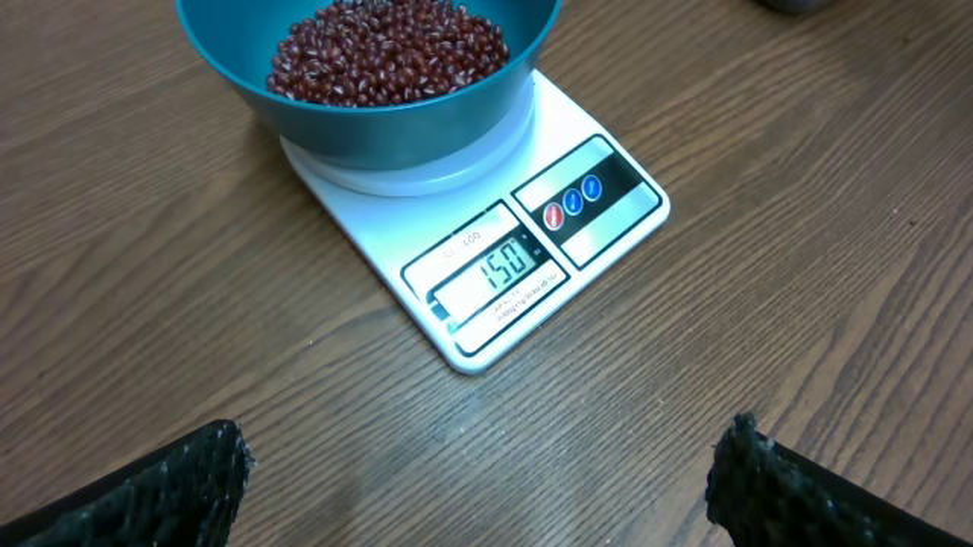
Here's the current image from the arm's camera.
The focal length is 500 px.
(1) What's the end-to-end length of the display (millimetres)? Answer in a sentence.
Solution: I'd say 50 mm.
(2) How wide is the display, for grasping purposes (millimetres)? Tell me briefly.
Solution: Roughly 21 mm.
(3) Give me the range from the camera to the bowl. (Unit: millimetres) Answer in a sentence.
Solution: The bowl sits about 197 mm away.
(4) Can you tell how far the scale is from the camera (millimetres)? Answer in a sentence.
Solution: The depth is 254 mm.
